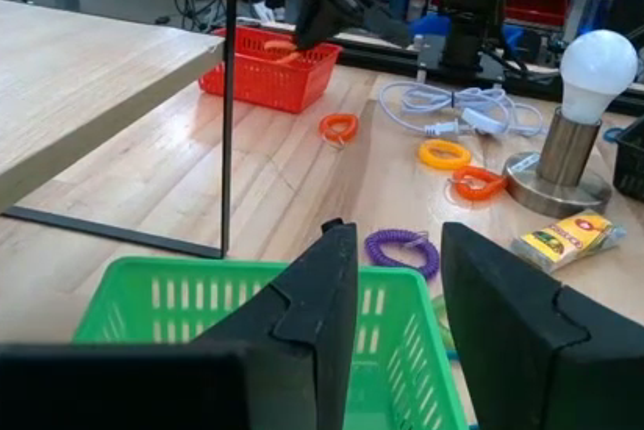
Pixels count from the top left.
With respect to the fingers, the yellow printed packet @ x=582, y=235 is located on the right.
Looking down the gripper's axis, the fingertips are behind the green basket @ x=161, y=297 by 11.6 cm.
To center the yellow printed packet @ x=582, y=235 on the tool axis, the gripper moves 16.4 cm right and 13.1 cm down.
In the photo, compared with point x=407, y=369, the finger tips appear higher.
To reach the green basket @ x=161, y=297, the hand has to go left.
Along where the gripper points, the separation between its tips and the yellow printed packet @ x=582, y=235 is 25.0 cm.
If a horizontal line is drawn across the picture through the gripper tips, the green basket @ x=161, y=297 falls below it.
